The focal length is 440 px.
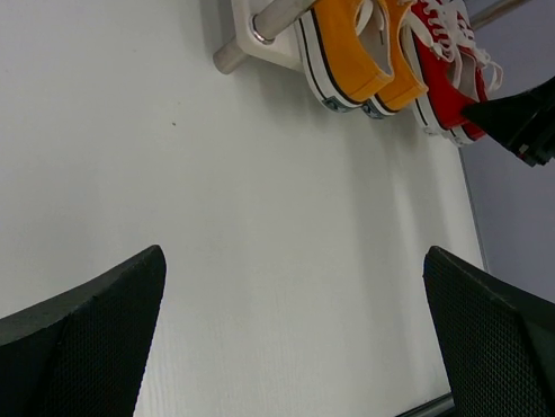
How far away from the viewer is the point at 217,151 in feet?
1.348

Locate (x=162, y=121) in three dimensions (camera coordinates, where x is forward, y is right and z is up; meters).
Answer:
(0.381, -0.097, 0.074)

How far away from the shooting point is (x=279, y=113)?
1.580 feet

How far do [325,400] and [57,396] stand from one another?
0.372 meters

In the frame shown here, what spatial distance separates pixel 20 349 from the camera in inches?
2.98

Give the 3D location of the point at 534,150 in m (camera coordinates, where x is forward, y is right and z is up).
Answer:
(0.460, 0.278, 0.063)

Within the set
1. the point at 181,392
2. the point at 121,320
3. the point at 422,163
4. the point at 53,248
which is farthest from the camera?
the point at 422,163

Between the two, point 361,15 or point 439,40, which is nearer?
point 361,15

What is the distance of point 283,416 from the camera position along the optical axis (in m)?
0.382

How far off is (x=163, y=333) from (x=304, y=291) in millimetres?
152

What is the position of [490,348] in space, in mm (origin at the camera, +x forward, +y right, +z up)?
(99, 49, -32)

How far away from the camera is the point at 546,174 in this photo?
753mm

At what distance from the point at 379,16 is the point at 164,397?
0.380 metres

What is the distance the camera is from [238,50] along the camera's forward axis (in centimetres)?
41.6

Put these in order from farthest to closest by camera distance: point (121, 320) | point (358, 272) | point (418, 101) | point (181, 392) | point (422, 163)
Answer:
point (422, 163) → point (418, 101) → point (358, 272) → point (181, 392) → point (121, 320)

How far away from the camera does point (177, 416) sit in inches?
12.74

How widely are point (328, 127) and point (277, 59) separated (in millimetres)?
139

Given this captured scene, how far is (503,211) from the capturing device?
0.806 meters

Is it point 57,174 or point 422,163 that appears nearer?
point 57,174

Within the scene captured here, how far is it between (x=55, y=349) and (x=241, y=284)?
308 mm

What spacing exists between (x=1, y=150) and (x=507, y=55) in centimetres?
83.9

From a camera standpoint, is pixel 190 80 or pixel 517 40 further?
pixel 517 40

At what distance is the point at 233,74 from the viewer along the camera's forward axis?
45.0 cm
